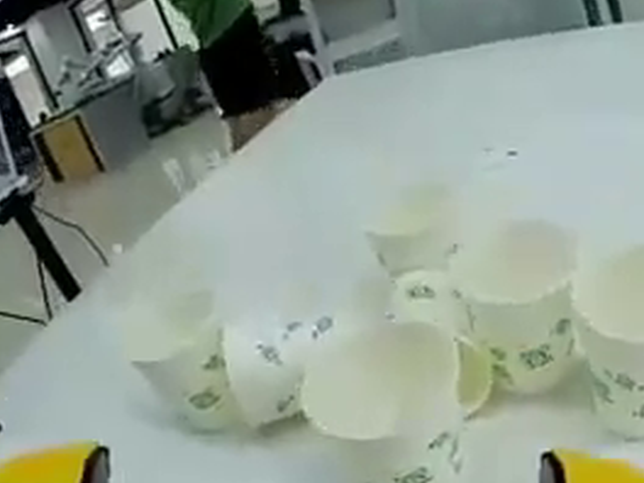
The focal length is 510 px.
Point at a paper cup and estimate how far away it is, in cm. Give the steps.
Location: (411, 228)
Endpoints: (370, 236), (451, 221)
Apparent size = sqrt((451 - 370)^2 + (236 - 221)^2) = 82 px
Real size: about 5.4 cm
Depth = focal length * real size / apparent size = 510 * 5.4 / 82 = 33.6 cm
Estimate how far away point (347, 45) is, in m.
2.05
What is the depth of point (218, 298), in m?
0.49
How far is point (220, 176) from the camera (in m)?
0.82
